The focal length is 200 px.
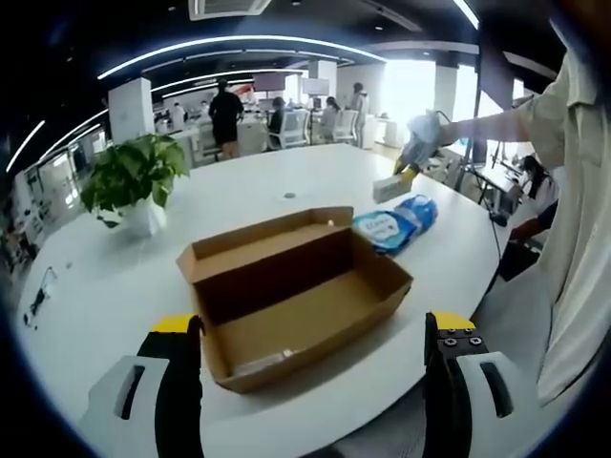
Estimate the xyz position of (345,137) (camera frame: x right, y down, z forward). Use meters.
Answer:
(0.535, -1.498, 3.108)

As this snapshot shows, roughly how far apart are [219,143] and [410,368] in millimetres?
2975

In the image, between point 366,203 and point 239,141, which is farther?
point 239,141

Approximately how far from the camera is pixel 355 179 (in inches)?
30.76

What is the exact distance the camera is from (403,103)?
4.179 metres

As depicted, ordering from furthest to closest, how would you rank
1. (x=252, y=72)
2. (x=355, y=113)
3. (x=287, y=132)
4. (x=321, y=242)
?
(x=252, y=72) → (x=355, y=113) → (x=287, y=132) → (x=321, y=242)

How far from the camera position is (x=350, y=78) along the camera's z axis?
199.43 inches

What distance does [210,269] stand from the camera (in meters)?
0.294

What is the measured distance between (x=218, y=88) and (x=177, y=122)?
9.958 feet

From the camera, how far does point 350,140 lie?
3.224m

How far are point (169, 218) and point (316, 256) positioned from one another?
0.525 meters

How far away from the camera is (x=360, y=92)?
117.71 inches

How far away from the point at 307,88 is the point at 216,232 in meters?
3.610

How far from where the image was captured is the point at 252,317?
30.2cm

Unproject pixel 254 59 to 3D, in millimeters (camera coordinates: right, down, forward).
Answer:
(-1748, -5009, 4266)

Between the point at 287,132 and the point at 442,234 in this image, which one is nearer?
the point at 442,234

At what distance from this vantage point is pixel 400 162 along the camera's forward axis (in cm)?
47.9

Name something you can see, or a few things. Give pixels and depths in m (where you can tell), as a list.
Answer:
- round table (115, 286)
- potted plant (134, 176)
- pack (393, 223): 0.473 m
- brown cardboard shoe box (304, 291): 0.352 m
